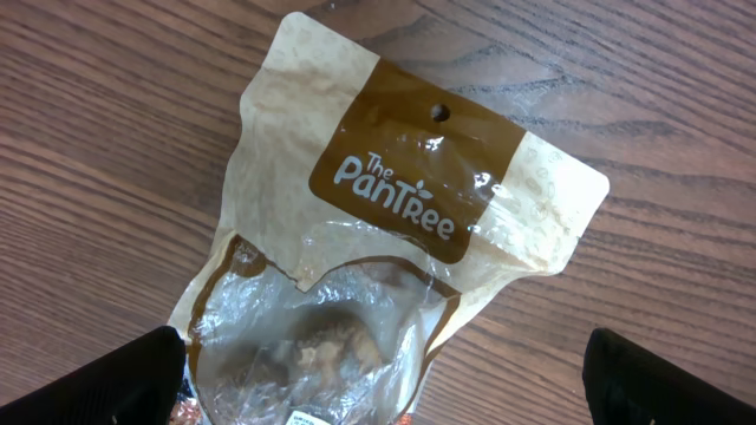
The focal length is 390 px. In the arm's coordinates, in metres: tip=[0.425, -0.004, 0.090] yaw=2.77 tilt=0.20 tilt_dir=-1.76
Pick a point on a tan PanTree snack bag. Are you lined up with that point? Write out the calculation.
Tan PanTree snack bag: at (403, 204)
Spot straight below the gripper: (382, 253)
Gap right in the picture ≈ 0.009 m
Gap up in the picture ≈ 0.022 m
Picture right, in the arm's axes = (cos(yaw), sin(yaw)) = (cos(2.77), sin(2.77)) = (-0.932, 0.363)
Picture up, in the arm's axes = (-sin(yaw), cos(yaw)) = (-0.363, -0.932)
Move = gap right × picture right + gap up × picture up = 0.009 × (-0.932, 0.363) + 0.022 × (-0.363, -0.932) = (-0.016, -0.017) m
Target = tip + move = (0.425, -0.004) + (-0.016, -0.017) = (0.409, -0.021) m
Length of the move = √((-0.016)² + (-0.017)²) = 0.023 m
Lined up (within 0.02 m)? 0.023 ≥ 0.02, so no
